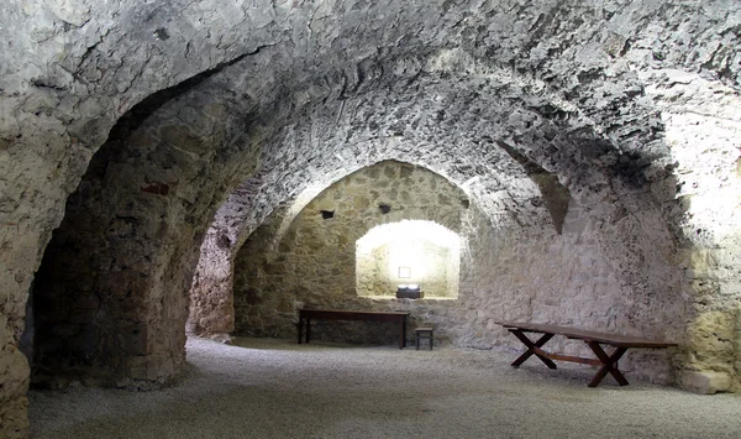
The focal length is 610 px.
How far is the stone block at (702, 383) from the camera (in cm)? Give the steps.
Endpoints: (679, 382), (731, 383)
True span ≈ 39.6 cm
Apparent span = √((731 - 679)² + (383 - 382)²) = 52 px
Distance from the camera = focal length · true span / apparent span = 610 · 39.6 / 52 = 464.5 cm
